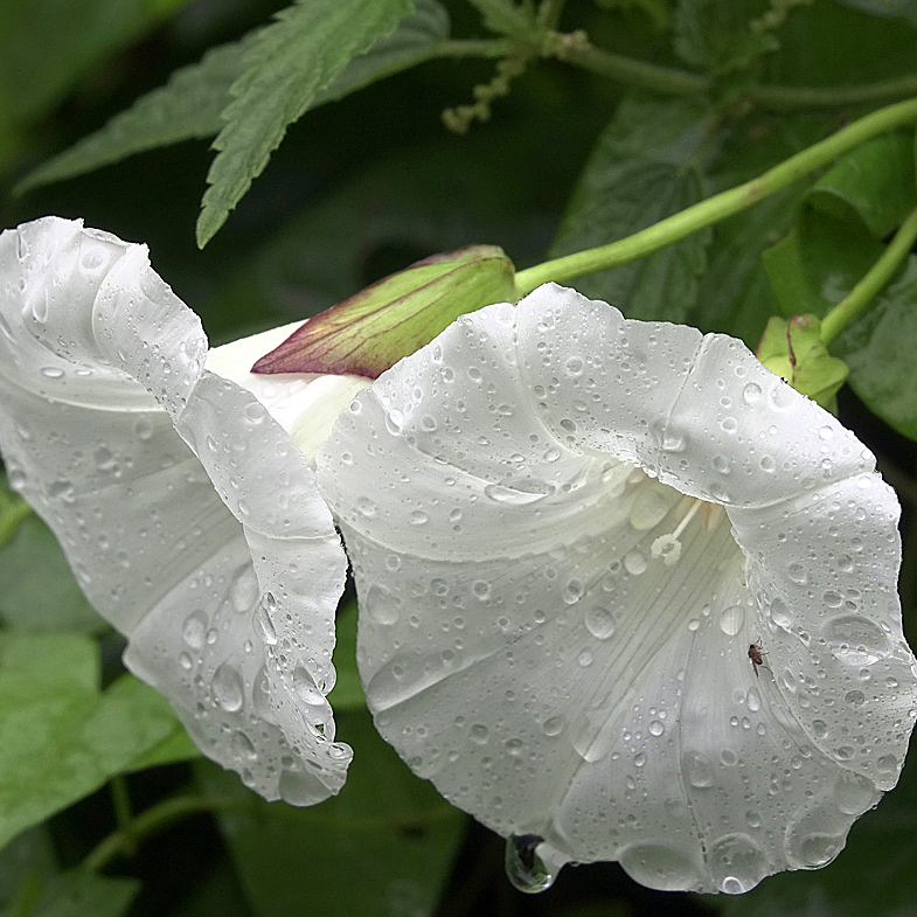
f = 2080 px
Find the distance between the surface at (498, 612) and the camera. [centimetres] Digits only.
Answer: 19.4
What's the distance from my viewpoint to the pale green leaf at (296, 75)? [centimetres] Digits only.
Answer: 20.3
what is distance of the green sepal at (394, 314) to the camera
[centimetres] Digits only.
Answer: 19.5
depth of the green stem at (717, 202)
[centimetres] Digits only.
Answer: 20.8
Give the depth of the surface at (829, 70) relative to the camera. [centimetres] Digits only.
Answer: 24.5
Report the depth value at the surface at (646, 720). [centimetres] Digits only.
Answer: 19.2
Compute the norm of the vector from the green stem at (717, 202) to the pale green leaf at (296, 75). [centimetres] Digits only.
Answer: 4.3
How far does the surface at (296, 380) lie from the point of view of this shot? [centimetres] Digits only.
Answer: 19.6
